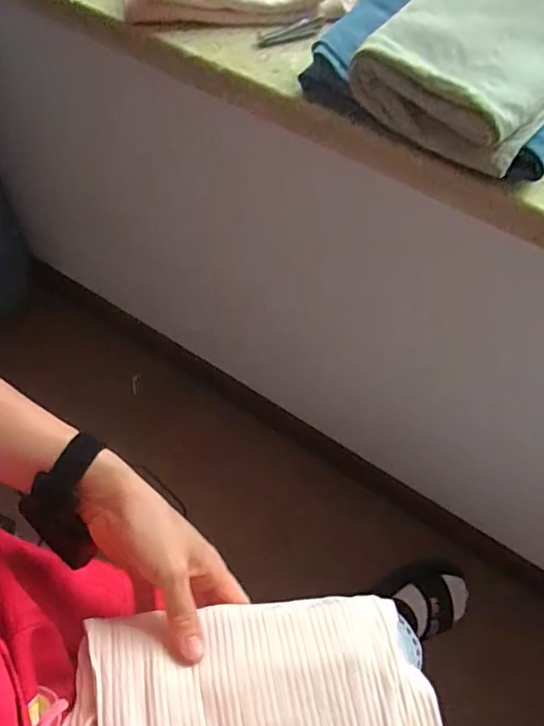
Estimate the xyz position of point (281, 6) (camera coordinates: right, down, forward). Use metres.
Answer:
(0.002, -0.362, 0.631)

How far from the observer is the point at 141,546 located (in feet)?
1.151

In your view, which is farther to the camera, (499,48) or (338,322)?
(338,322)

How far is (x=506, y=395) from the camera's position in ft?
3.285

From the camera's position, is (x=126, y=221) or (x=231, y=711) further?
(x=126, y=221)

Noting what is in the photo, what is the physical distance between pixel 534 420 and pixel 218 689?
0.831m

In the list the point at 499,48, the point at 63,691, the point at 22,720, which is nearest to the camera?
the point at 22,720

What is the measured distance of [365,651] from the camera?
0.351 m

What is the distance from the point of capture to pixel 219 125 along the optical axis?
724 millimetres

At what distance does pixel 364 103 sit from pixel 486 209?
0.149 m

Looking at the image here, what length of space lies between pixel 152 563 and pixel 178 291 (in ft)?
2.709

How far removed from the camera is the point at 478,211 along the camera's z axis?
1.898 ft

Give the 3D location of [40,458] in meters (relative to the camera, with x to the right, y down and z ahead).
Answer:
(-0.165, 0.068, 0.365)

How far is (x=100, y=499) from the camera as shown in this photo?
367 mm

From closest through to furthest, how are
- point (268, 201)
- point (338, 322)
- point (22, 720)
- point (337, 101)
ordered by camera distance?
point (22, 720) → point (337, 101) → point (268, 201) → point (338, 322)

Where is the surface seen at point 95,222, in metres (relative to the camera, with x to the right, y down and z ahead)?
(-0.340, -0.259, 1.047)

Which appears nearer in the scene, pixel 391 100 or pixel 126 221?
pixel 391 100

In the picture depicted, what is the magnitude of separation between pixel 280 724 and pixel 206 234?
2.631 ft

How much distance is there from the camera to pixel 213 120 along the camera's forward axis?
723mm

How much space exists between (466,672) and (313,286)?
0.800 meters

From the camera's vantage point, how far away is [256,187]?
32.90 inches

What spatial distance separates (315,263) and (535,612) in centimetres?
77.9

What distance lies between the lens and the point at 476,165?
1.763 ft
